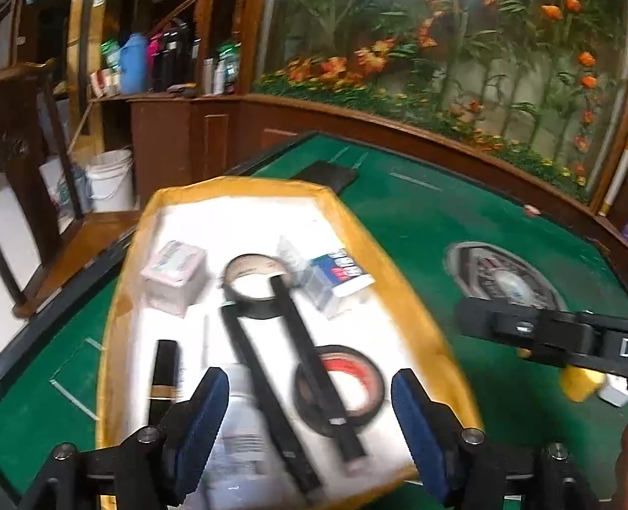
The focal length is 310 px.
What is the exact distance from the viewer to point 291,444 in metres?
0.141

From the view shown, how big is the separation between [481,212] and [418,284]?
31.5cm

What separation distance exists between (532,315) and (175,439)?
0.137 metres

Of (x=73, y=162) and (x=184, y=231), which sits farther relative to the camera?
(x=73, y=162)

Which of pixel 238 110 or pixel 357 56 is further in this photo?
pixel 238 110

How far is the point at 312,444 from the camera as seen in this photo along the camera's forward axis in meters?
0.152

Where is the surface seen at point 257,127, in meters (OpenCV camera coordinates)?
(-0.265, -0.609, 1.383)

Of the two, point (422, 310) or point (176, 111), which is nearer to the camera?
point (422, 310)

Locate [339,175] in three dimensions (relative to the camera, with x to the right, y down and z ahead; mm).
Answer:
(41, -125, 479)

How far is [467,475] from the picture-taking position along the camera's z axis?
0.182ft

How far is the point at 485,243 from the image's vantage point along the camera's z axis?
1.346 feet

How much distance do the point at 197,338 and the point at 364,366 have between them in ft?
0.371

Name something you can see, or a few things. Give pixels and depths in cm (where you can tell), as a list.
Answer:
- red-cored tape roll (340, 390)
- pink-white box (175, 276): 19.0 cm
- black tape roll (256, 286): 24.4 cm
- black tube (165, 378): 15.0 cm
- blue-white box (340, 276): 22.4 cm
- white bottle (241, 441): 14.1 cm

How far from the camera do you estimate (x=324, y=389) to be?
16.1 centimetres

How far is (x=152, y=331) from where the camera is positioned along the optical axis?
18.9 centimetres

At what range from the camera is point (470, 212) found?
1.628 ft

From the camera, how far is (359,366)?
0.188 m

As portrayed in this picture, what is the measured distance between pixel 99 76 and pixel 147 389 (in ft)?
6.562
